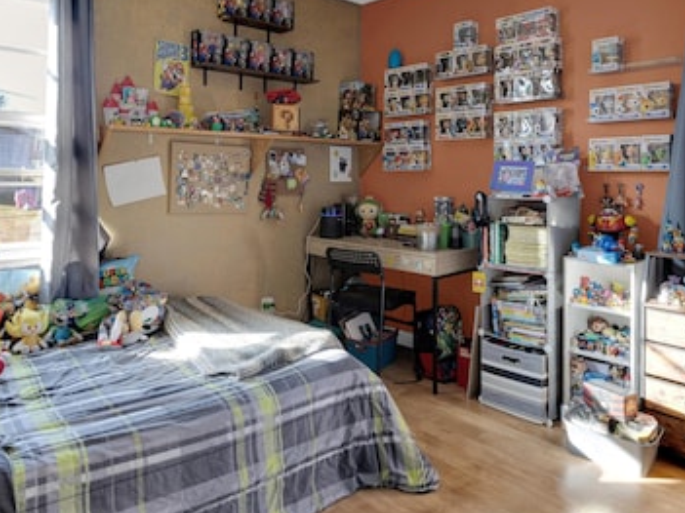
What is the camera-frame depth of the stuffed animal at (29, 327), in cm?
247.5
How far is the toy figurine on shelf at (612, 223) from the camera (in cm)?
281.1
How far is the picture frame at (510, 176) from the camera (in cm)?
306.1
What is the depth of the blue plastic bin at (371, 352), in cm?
349.2
